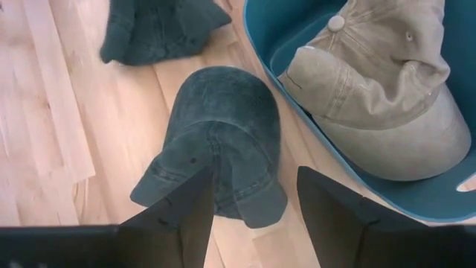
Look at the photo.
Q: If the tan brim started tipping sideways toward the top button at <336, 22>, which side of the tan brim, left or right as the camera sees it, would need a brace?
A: left
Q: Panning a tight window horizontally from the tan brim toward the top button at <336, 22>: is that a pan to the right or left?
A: left
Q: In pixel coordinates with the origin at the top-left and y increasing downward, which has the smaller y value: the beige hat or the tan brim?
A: the beige hat
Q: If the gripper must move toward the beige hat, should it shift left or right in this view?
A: right
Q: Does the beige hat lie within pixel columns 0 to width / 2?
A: no
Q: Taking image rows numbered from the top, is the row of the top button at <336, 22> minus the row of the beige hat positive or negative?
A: negative
